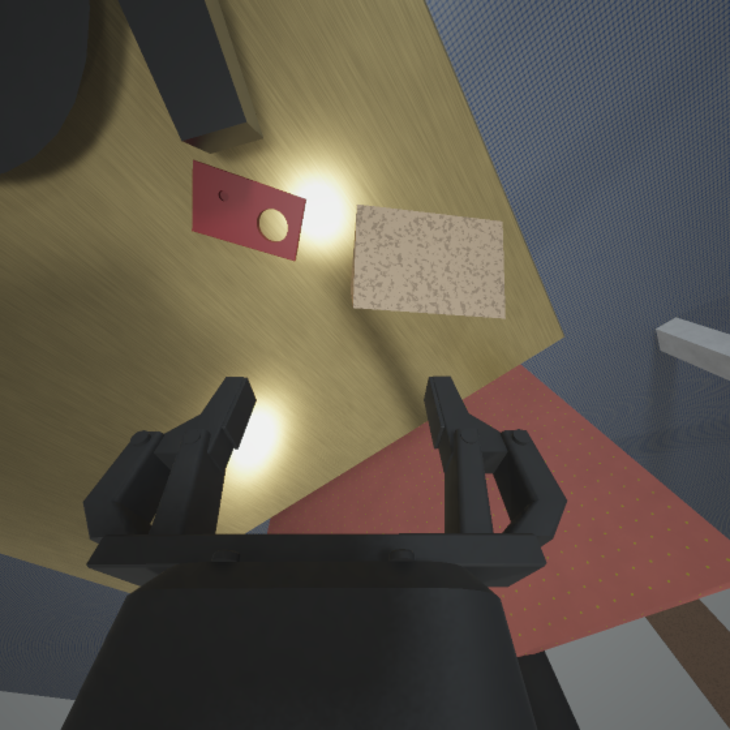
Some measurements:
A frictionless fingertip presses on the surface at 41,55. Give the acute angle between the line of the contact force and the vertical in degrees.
10°
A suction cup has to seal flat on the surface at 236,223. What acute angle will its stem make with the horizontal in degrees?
90°
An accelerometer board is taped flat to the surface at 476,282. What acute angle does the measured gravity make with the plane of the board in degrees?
54°
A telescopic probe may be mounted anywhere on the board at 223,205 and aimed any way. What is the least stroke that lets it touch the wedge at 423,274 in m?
0.039 metres
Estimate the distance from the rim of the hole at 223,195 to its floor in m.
0.004 metres
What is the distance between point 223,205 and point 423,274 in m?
0.157 metres
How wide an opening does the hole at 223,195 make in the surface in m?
0.007 metres
